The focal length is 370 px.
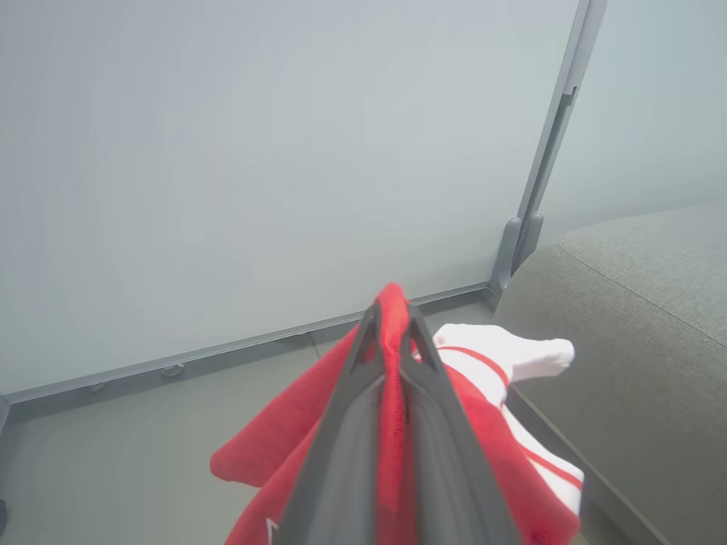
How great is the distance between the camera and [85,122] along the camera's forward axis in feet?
1.414

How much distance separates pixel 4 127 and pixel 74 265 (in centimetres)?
17.2

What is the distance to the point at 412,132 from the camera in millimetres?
599

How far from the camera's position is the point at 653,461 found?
35.0 centimetres

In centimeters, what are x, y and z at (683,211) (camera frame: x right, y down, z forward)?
(53.2, -10.4, 56.0)

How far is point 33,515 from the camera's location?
1.580ft

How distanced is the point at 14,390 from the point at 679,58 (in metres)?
1.374

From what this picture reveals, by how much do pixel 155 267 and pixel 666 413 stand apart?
2.139ft

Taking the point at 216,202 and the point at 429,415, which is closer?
the point at 429,415

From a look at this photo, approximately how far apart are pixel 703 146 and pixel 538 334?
97.1cm

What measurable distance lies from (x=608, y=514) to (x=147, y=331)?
70.3 centimetres

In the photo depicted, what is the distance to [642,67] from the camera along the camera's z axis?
28.31 inches

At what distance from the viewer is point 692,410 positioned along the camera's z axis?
315mm

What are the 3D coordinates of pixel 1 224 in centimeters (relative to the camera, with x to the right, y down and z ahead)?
(-41.4, -5.5, 44.6)

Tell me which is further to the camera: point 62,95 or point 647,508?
point 62,95

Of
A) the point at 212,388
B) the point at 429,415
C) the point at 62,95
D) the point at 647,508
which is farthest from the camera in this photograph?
the point at 212,388

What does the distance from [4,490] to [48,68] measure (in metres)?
0.547

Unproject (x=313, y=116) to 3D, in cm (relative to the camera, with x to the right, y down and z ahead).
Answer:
(-6.8, -21.4, 52.6)

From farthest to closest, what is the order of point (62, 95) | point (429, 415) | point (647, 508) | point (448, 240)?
1. point (448, 240)
2. point (62, 95)
3. point (647, 508)
4. point (429, 415)

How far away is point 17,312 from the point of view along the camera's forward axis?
1.640ft

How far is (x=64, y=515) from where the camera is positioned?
485mm

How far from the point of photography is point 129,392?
26.00 inches

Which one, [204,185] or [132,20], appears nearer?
[132,20]
